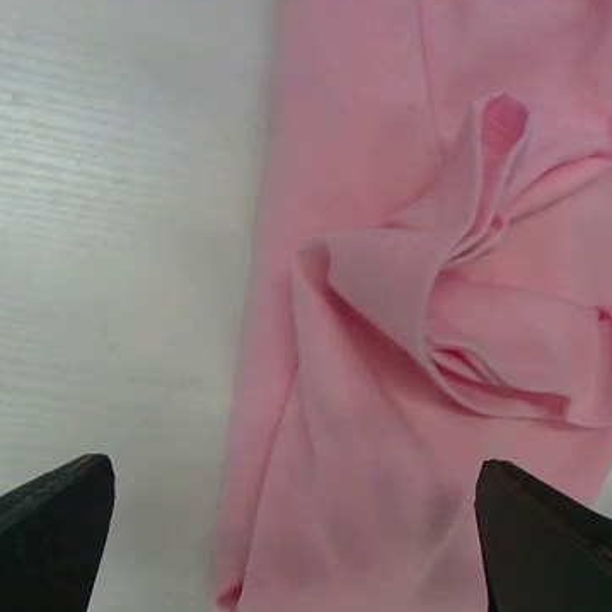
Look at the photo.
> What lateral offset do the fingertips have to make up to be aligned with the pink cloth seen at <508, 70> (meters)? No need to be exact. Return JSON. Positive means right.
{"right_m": 0.08}
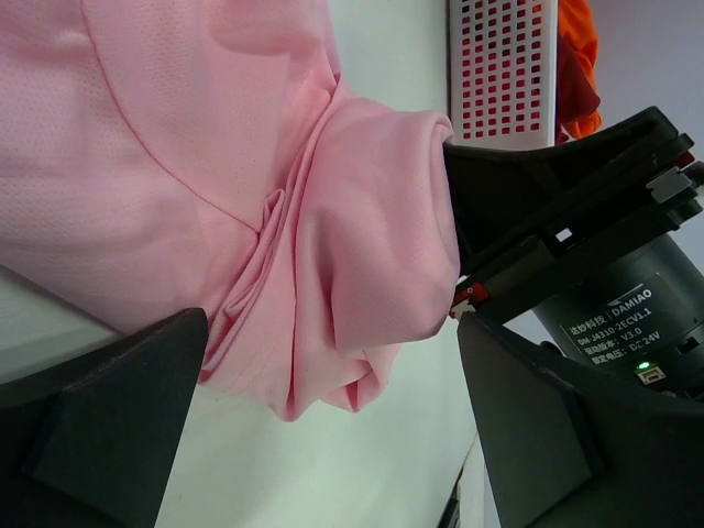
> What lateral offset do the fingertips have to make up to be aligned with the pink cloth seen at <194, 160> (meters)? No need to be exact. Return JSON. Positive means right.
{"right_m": -0.04}
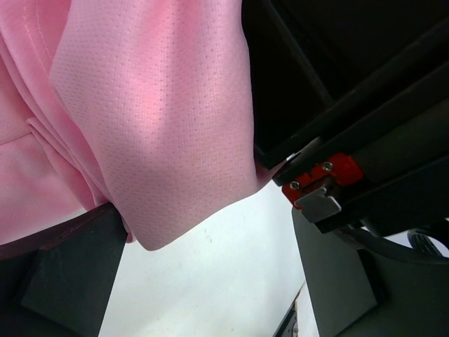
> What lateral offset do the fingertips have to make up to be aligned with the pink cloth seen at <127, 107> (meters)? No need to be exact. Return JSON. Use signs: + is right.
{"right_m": -0.02}
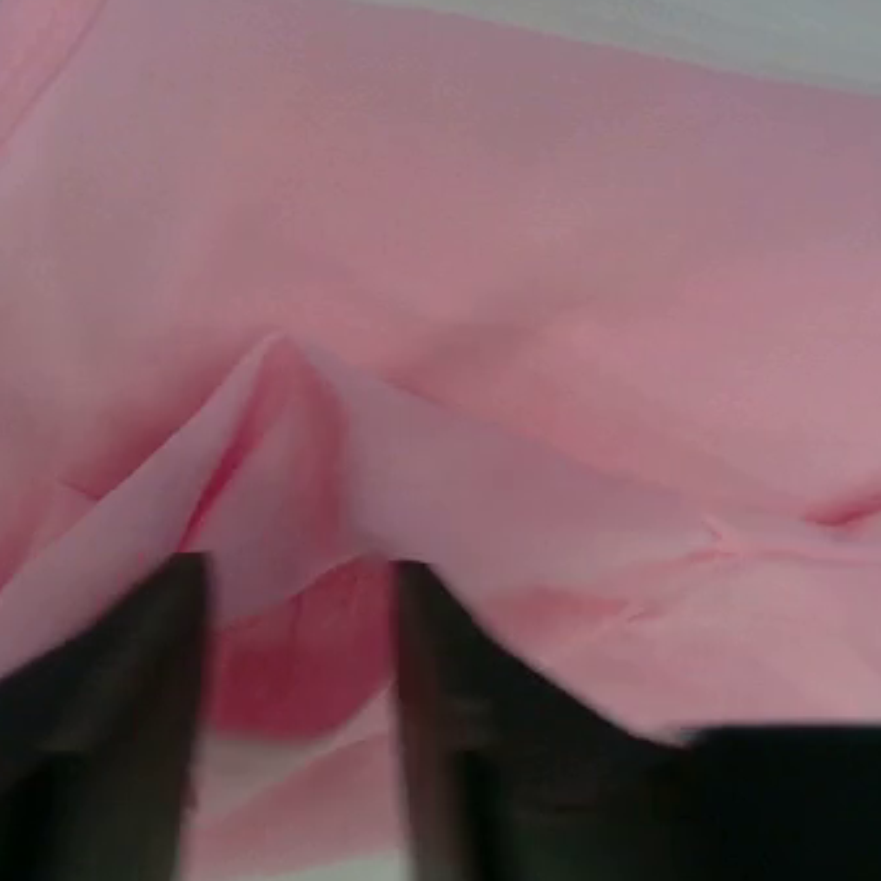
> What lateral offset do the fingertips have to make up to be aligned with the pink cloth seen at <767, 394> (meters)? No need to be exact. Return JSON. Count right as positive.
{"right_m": 0.10}
